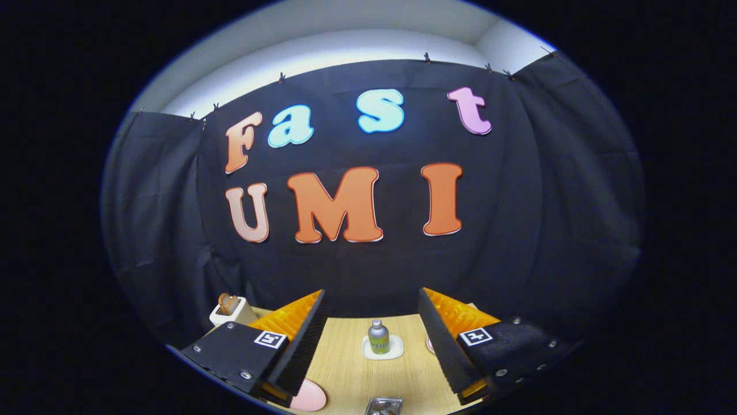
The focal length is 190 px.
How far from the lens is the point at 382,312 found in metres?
0.75

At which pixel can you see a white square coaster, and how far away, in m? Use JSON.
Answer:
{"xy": [395, 348], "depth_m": 0.457}

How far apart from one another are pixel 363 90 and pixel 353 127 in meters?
0.22

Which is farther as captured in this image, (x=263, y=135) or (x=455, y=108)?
(x=263, y=135)

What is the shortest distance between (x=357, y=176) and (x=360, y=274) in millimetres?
442

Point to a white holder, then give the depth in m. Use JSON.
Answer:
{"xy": [230, 312], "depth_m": 0.429}

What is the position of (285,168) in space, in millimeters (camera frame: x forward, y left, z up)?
(687, 356, 219)

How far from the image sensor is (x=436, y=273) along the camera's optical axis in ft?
2.34

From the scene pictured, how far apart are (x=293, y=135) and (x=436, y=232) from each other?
0.73 meters

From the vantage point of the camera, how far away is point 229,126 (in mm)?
672

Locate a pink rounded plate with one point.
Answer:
(310, 397)

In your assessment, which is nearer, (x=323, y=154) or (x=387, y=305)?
(x=323, y=154)

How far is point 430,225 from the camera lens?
0.69 m

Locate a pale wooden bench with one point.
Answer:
(345, 369)

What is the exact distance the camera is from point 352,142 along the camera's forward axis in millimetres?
656

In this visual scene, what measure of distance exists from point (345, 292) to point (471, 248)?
57.2cm

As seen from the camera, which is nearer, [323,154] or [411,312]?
[323,154]

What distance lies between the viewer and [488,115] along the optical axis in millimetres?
597

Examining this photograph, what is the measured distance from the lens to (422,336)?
19.67 inches

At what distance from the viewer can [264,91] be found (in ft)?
2.09

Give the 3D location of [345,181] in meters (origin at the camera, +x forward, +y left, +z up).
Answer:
(0.675, 0.102, 0.140)
